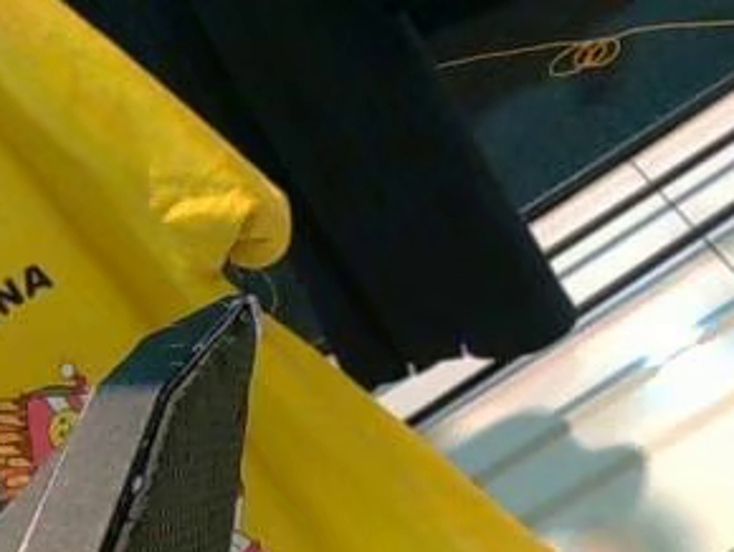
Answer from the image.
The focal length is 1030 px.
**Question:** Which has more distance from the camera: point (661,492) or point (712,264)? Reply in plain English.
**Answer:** The farther one is point (712,264).

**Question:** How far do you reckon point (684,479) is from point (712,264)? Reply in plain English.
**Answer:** Somewhere around 0.310 meters.

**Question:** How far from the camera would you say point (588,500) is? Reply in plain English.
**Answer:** About 1.149 meters from the camera.

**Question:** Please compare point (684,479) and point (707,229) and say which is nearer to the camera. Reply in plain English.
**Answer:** Point (684,479) is nearer the lens.

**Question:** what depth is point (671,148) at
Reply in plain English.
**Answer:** The camera is 1.478 meters from point (671,148).

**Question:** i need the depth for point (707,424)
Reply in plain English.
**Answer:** Around 1.117 meters.

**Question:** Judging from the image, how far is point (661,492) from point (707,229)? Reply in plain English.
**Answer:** Around 0.364 meters.

